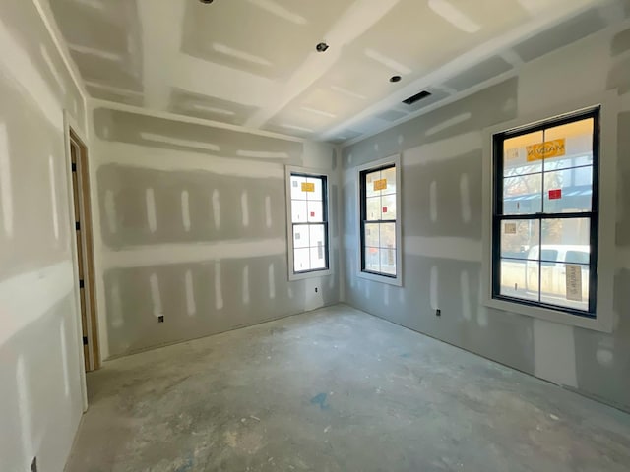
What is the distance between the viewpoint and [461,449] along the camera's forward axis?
1787 millimetres

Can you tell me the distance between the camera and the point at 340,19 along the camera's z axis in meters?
1.92

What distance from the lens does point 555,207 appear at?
2.50 meters

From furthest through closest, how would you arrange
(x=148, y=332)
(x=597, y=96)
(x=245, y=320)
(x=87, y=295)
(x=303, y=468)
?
(x=245, y=320), (x=148, y=332), (x=87, y=295), (x=597, y=96), (x=303, y=468)

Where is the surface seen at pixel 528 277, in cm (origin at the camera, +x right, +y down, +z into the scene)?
(212, 42, 274)

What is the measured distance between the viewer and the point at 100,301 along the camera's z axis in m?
3.11

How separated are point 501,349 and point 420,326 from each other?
99 centimetres

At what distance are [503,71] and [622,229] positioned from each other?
1720 mm

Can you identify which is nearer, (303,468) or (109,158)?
(303,468)

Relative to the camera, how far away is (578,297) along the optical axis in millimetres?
2396

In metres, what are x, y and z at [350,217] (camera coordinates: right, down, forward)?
(0.63, -0.32, 4.82)

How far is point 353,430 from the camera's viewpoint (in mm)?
1981

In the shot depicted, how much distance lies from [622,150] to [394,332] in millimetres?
2860

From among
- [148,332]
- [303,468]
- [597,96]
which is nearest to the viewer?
[303,468]

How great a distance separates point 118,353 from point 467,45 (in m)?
4.72

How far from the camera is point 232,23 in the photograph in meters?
1.94

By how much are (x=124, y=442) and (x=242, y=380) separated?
0.98m

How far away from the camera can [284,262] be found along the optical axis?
442 cm

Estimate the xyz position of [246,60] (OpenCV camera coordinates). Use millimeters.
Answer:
(-590, -1515, 2371)

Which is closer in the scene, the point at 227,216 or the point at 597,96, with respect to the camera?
the point at 597,96

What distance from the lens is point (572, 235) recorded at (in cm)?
242

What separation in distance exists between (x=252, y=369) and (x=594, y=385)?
119 inches

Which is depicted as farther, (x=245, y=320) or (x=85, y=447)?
(x=245, y=320)
